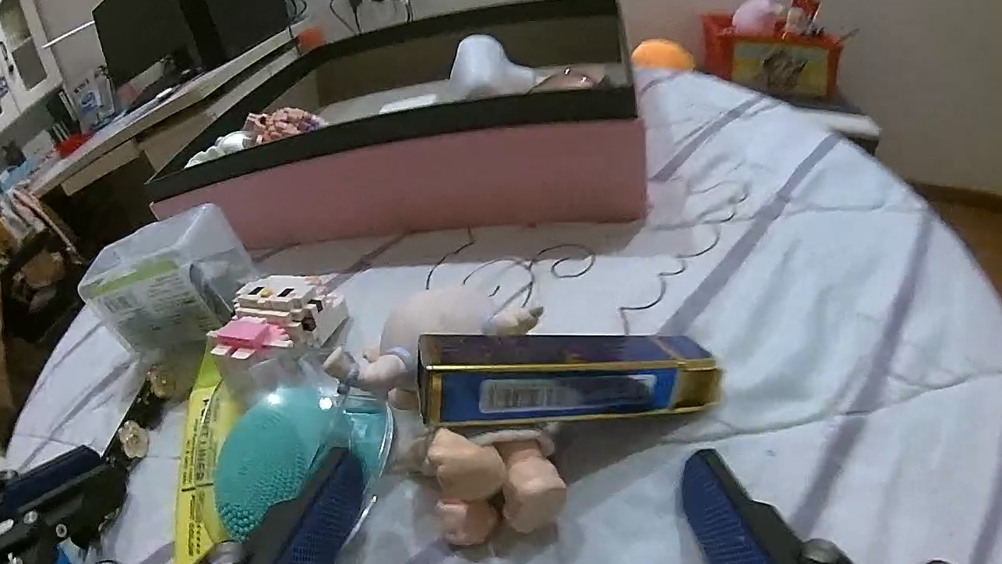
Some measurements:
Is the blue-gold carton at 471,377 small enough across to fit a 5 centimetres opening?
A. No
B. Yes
B
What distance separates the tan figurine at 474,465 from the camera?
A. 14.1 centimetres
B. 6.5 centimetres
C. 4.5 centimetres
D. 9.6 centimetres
D
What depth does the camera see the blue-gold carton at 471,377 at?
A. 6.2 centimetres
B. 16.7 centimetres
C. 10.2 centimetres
C
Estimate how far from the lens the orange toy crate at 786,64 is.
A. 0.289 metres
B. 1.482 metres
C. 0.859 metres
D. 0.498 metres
C
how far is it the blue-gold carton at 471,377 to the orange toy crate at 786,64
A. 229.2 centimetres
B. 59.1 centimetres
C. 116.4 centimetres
C
